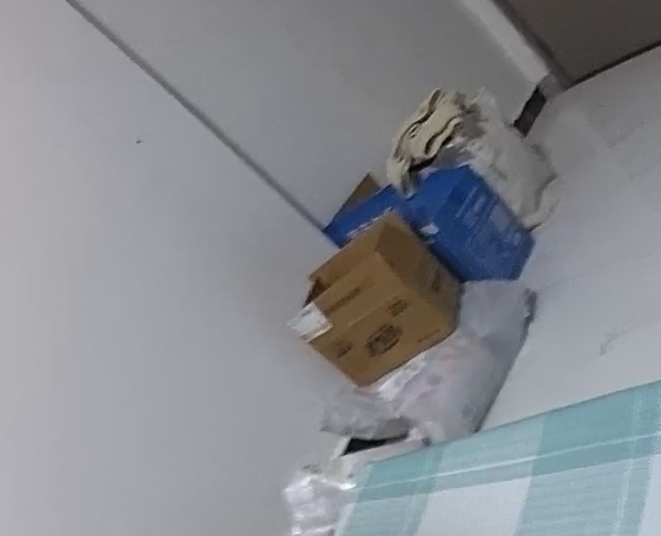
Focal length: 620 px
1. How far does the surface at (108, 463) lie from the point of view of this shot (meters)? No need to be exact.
1.02 meters
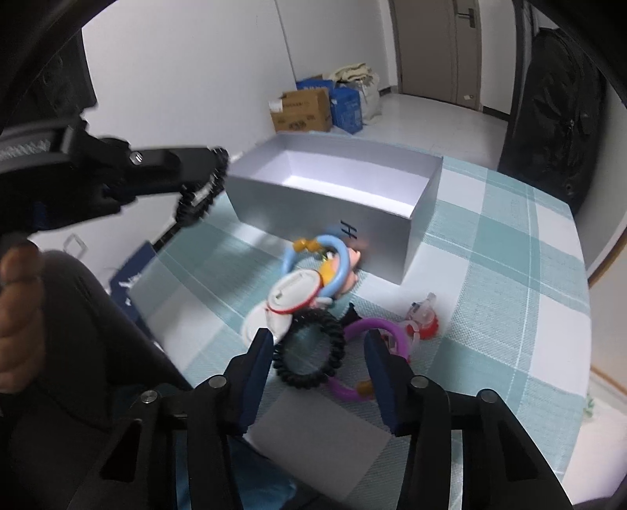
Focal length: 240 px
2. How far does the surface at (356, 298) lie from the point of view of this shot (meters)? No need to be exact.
0.17 meters
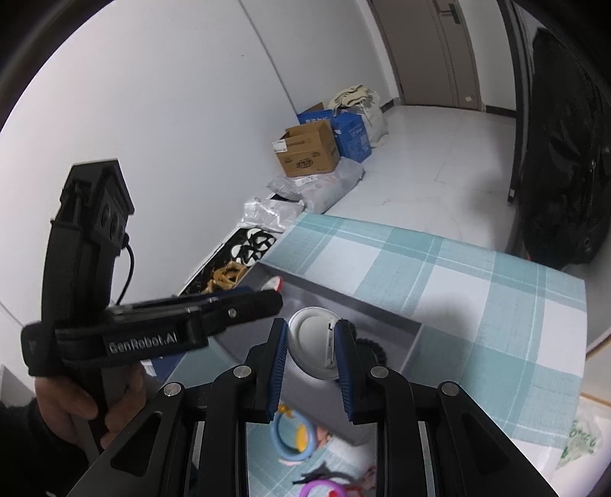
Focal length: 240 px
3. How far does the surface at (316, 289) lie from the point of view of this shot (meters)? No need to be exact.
0.21 meters
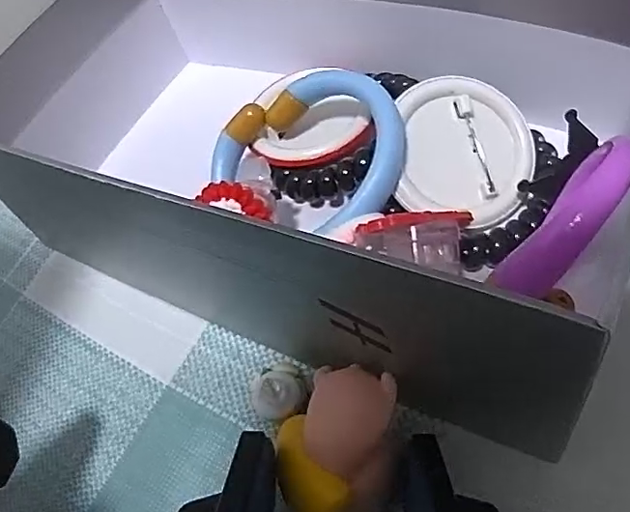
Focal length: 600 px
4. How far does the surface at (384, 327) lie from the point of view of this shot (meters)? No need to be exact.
0.10 meters
